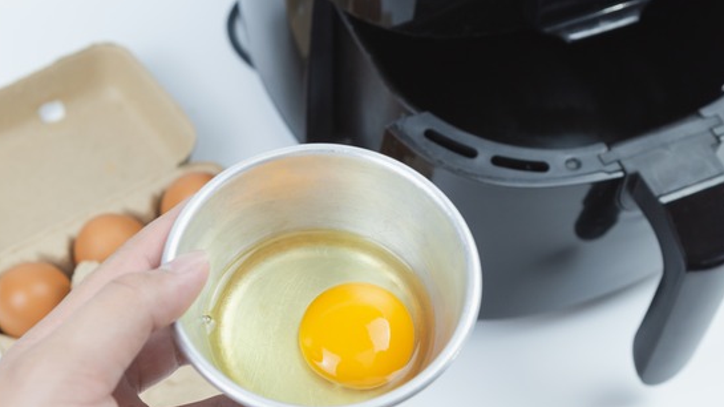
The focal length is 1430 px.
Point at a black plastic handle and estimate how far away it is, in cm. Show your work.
Position in the image: (686, 249)
Edges: (667, 379), (691, 140)
Size in the image = sqrt((691 - 667)**2 + (379 - 140)**2) = 240 px
Real size ~ 10.6 cm
Depth = focal length * real size / size in the image = 1430 * 10.6 / 240 = 63.2 cm
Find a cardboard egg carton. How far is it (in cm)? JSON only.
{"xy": [45, 172], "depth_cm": 81.0}
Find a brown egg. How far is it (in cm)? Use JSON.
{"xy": [25, 295], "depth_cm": 72.3}
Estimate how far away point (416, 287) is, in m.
0.59
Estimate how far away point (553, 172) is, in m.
0.64
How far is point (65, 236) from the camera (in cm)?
76.1
